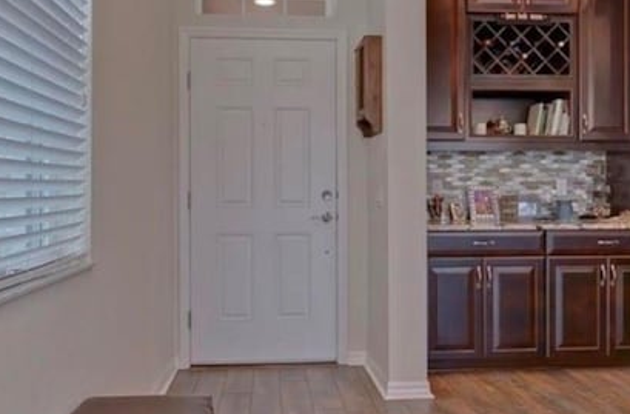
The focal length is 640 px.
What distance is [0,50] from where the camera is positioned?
145cm

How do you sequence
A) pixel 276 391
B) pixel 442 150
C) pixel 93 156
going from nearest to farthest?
pixel 93 156 → pixel 276 391 → pixel 442 150

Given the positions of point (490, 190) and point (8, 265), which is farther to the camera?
point (490, 190)

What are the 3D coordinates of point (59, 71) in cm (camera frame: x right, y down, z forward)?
(-74, -39, 184)

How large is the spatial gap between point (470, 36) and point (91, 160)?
2.78m

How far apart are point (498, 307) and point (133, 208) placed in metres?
2.32

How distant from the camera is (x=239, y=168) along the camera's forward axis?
4.11 m

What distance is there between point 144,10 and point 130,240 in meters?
1.13

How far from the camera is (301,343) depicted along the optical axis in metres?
4.18

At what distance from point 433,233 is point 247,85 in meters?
1.50

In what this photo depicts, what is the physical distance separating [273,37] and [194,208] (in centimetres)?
121

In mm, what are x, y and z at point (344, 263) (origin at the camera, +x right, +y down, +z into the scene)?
(189, 367, 4166)

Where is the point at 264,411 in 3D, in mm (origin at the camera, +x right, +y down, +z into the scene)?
(-260, 1042, 3293)

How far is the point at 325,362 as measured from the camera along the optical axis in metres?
4.18

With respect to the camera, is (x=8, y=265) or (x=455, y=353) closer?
(x=8, y=265)

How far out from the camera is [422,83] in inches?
137

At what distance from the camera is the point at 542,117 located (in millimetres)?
4306

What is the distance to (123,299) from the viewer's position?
8.70 feet

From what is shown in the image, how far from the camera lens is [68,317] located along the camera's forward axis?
1916 mm

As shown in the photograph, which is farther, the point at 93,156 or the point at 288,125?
the point at 288,125

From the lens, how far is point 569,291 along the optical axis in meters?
4.04

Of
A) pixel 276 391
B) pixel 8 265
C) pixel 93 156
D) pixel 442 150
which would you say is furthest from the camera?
pixel 442 150

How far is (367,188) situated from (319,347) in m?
1.07
